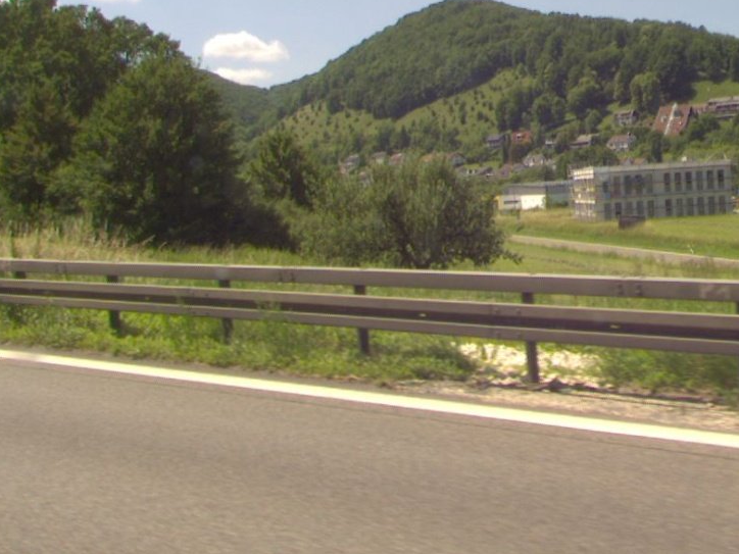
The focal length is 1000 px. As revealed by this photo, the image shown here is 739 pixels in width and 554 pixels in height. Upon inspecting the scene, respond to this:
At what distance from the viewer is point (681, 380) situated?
839cm

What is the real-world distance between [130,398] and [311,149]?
68.9m

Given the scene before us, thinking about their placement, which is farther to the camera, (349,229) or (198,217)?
(198,217)

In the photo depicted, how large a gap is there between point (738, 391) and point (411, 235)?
142 ft

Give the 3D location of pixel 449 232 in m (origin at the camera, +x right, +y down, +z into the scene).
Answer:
(3.98, -2.11, 48.60)

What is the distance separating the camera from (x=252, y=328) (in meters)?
11.6

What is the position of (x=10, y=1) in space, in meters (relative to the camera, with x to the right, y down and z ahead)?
(-24.17, -18.31, 72.48)

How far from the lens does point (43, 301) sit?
13.2 metres

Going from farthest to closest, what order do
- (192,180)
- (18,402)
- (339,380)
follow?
(192,180) > (339,380) > (18,402)

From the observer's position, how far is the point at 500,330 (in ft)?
28.5

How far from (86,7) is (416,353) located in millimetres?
67016

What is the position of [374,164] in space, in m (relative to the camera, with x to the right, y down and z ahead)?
(0.36, -5.33, 49.65)

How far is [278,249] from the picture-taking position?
171 feet

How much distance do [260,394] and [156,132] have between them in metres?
45.5

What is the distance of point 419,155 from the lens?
52600mm

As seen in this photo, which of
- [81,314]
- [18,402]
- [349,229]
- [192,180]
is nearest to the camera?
[18,402]

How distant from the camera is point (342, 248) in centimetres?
4837

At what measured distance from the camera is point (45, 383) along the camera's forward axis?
32.2 feet

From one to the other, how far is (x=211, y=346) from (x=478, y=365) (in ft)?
10.9

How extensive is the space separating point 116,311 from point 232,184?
43.2 m

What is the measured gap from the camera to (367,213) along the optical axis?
51362mm

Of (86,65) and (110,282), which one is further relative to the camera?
(86,65)

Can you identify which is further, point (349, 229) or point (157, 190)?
point (157, 190)
